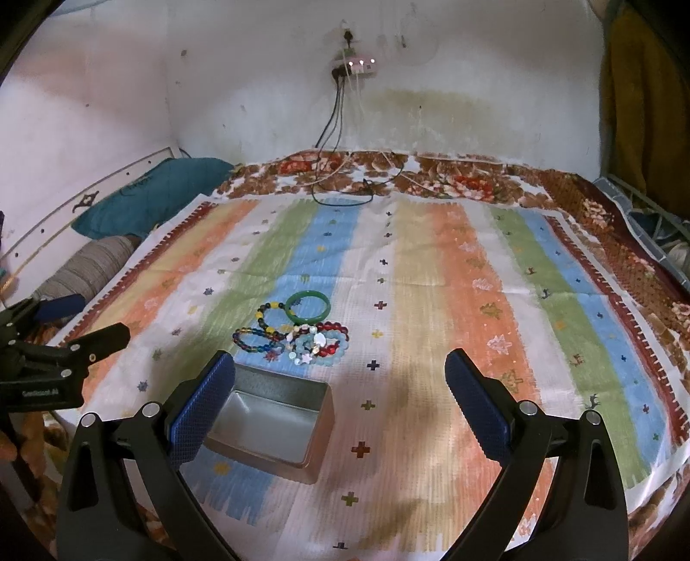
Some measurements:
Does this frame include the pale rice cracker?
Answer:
Nope
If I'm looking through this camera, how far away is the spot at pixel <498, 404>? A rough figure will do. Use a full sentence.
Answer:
Along the camera's viewing axis, the spot at pixel <498, 404> is 7 cm out.
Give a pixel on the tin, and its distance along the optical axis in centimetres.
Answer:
<276, 425>, 27 cm
